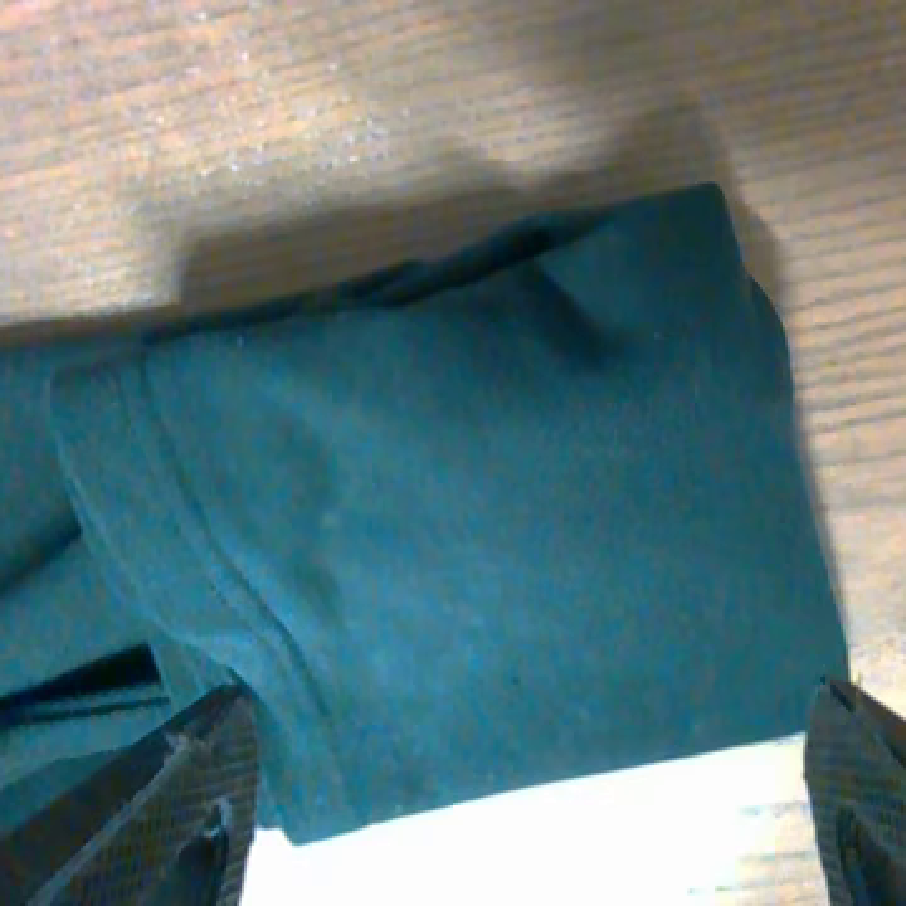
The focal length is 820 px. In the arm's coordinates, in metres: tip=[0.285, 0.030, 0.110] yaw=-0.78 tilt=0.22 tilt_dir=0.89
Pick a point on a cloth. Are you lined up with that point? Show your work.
Cloth: at (419, 504)
Where the gripper would land: (537, 524)
Offset right in the image ~ -0.026 m
Offset up in the image ~ 0.004 m
Image right, in the arm's axes = (cos(yaw), sin(yaw)) = (cos(-0.78), sin(-0.78)) = (0.711, -0.703)
Image up, in the arm's axes = (-sin(yaw), cos(yaw)) = (0.703, 0.711)
Move = offset right * image right + offset up * image up = -0.026 * (0.711, -0.703) + 0.004 * (0.703, 0.711) = (-0.016, 0.021) m
New position = tip + move = (0.285, 0.030) + (-0.016, 0.021) = (0.269, 0.051) m
Distance to move = sqrt((-0.016)**2 + 0.021**2) = 0.026 m
Lined up (within 0.02 m)? 0.026 >= 0.02, so no
